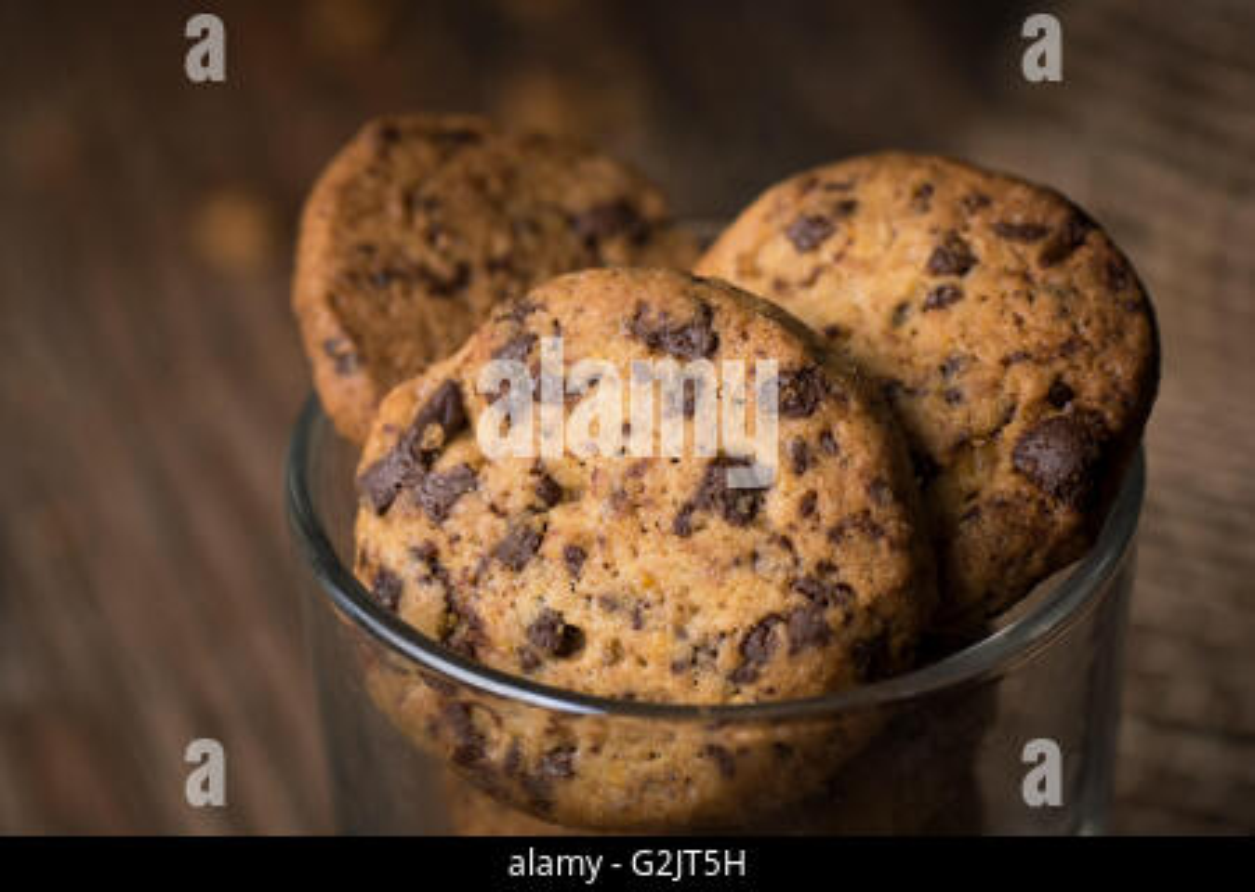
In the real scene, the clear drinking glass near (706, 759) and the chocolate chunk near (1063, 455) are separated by 5 cm, point to point.
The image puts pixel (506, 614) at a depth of 27 cm.
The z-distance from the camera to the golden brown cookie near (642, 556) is 27 cm.
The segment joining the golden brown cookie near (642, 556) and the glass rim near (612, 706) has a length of 2 cm.
